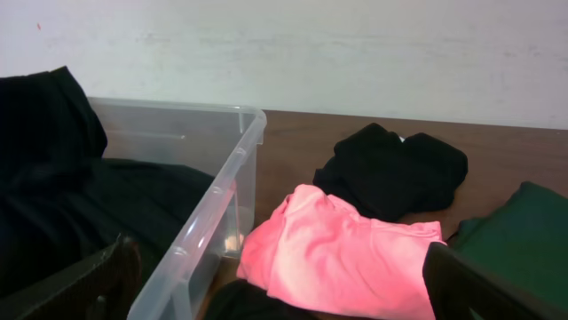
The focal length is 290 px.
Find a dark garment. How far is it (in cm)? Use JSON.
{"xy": [395, 177], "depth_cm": 34.6}
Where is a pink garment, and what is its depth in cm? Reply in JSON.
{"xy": [334, 260], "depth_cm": 23.5}
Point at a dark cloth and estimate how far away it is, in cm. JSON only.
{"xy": [513, 241], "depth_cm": 23.8}
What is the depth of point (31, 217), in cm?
26.5
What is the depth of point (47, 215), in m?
0.274
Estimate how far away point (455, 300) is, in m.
0.077
